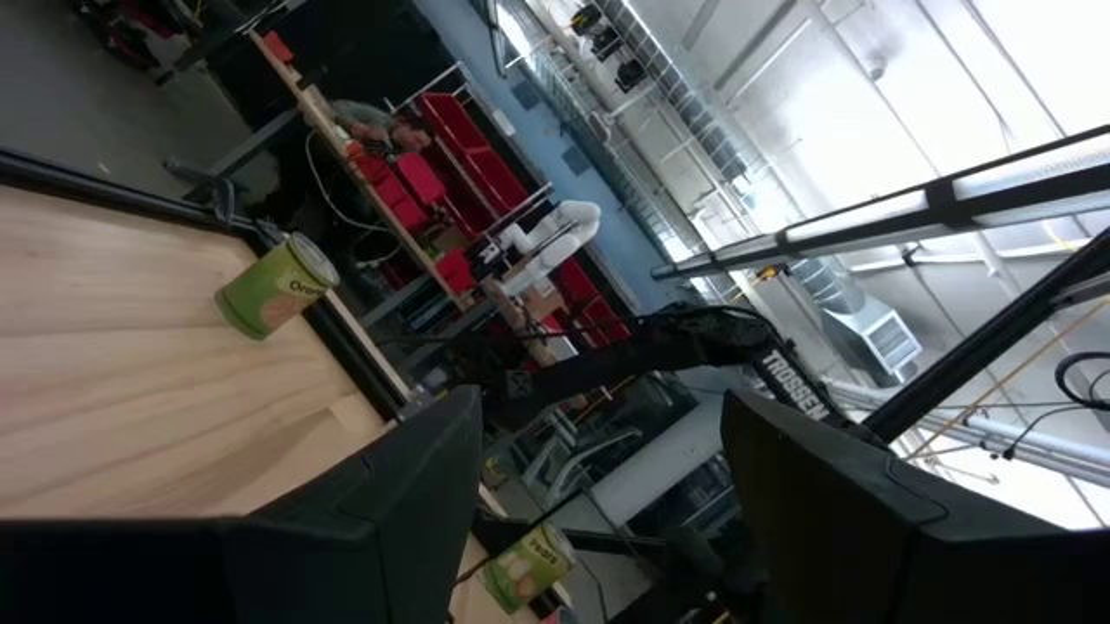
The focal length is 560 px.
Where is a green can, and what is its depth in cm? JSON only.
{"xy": [287, 279], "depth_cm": 56.5}
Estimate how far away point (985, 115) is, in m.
2.381
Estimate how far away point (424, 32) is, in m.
4.214
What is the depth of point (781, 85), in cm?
331.8
